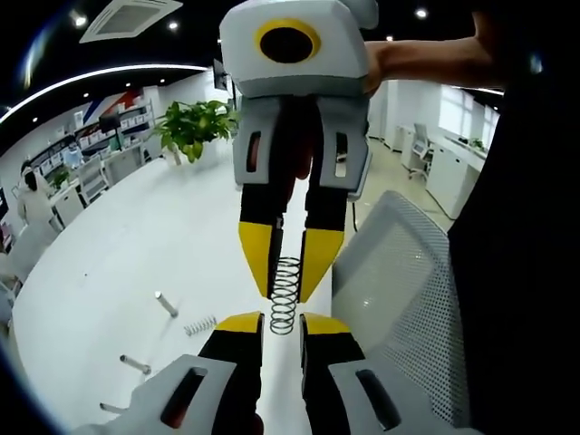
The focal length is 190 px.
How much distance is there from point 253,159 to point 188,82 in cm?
723.0

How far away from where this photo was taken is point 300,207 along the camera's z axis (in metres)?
0.49

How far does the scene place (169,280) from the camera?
0.996ft

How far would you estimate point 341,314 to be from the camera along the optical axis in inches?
10.88

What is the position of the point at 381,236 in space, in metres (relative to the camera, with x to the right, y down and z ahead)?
(0.139, 0.014, 0.254)

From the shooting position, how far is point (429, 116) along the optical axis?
2.48 metres

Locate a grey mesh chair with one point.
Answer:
[399,273]

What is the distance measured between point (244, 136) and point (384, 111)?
567.6 centimetres

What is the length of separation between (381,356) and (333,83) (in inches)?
12.12

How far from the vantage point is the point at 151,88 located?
13.142ft

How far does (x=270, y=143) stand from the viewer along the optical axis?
10.3cm

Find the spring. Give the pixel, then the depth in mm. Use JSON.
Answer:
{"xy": [285, 290], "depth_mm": 117}

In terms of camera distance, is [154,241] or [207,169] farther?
[207,169]

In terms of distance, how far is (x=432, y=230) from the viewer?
17.0 cm

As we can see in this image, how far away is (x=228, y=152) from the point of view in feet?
3.18

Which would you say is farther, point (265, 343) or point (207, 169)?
point (207, 169)

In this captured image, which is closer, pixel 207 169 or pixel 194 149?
pixel 194 149

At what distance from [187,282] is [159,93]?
7693 millimetres

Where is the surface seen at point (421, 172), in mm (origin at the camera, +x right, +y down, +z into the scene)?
(2328, -923, 2575)
